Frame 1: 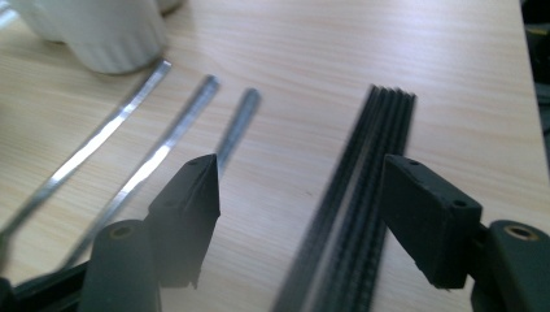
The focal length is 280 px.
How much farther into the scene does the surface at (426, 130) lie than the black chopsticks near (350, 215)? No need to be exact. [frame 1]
27mm.
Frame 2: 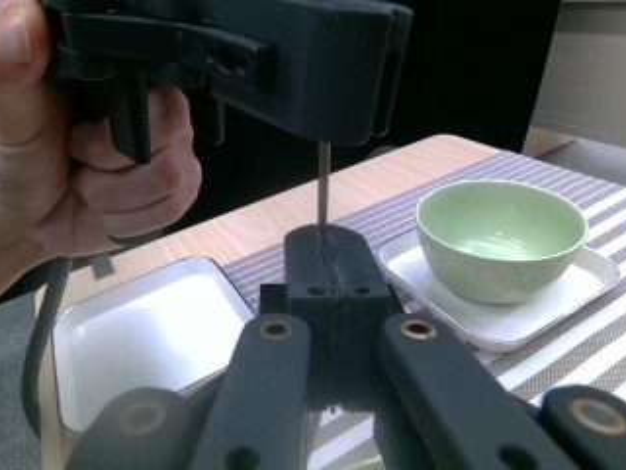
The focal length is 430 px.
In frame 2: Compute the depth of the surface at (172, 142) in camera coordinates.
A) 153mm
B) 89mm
A
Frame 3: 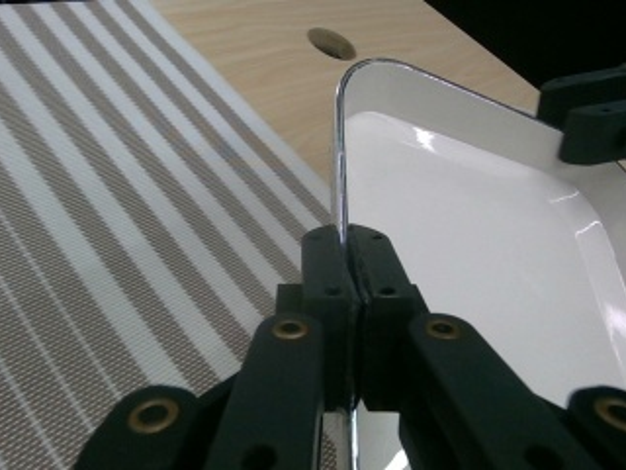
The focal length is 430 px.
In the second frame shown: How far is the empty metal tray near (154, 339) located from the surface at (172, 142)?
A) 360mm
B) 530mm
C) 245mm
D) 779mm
C
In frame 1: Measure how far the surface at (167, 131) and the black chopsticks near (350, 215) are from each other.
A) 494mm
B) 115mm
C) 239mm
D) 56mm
B
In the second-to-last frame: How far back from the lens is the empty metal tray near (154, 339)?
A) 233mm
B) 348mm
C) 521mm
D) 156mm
B
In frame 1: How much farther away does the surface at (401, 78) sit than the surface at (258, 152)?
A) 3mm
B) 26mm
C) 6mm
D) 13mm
B
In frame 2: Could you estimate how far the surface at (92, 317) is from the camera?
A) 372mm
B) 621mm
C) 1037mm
A
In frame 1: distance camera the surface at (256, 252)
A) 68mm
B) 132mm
B
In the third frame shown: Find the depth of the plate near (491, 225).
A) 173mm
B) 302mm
A
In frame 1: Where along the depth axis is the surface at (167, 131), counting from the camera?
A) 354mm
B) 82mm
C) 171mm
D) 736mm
C
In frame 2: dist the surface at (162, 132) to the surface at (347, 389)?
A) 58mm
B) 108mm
B
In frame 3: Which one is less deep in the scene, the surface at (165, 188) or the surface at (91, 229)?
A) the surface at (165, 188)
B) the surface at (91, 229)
B
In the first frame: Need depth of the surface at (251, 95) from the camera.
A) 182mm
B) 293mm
A
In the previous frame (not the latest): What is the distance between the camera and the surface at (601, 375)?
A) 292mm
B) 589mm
A
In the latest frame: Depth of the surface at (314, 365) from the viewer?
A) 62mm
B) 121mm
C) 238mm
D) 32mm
A
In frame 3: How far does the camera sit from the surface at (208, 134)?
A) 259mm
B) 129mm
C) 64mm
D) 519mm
A
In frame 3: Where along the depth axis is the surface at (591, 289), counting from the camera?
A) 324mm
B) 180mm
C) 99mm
B
